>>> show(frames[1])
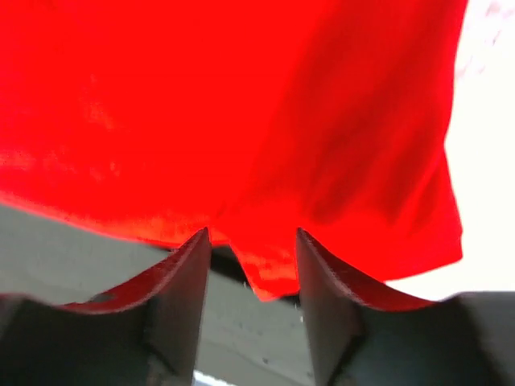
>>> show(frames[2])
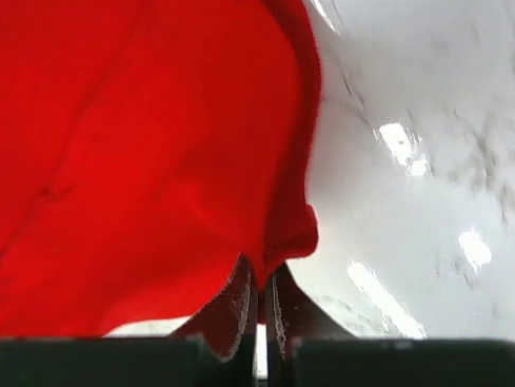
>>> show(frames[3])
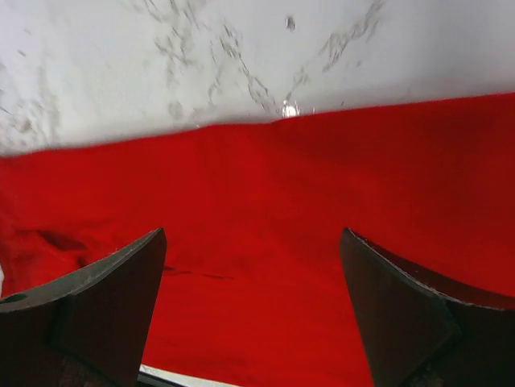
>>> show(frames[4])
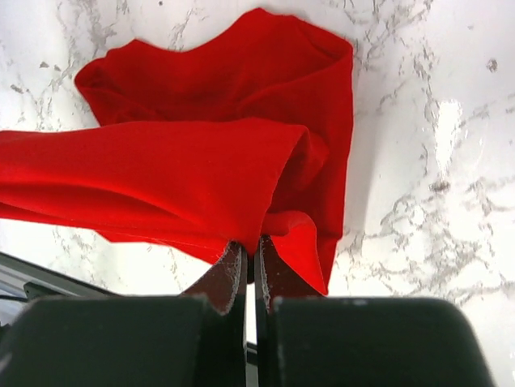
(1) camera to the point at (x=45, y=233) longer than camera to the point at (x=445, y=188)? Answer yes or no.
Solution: Yes
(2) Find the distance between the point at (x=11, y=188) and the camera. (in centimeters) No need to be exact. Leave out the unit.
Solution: 20
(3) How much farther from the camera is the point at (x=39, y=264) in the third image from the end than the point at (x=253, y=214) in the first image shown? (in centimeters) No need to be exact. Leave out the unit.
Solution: 12
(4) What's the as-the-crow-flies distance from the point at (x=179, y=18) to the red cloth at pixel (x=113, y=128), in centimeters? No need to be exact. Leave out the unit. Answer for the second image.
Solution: 7
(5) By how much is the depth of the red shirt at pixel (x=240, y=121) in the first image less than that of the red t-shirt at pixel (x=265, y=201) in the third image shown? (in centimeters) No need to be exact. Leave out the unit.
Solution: 7
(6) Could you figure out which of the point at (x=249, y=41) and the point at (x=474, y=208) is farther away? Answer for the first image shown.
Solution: point at (x=474, y=208)
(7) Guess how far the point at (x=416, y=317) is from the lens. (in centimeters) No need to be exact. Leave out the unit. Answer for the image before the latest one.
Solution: 8
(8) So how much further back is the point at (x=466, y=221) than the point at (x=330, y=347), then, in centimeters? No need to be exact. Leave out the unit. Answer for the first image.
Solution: 7
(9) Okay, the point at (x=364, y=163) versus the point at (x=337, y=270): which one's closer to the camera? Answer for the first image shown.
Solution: point at (x=337, y=270)
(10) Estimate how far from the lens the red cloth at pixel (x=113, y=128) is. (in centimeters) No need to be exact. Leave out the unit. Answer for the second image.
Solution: 20
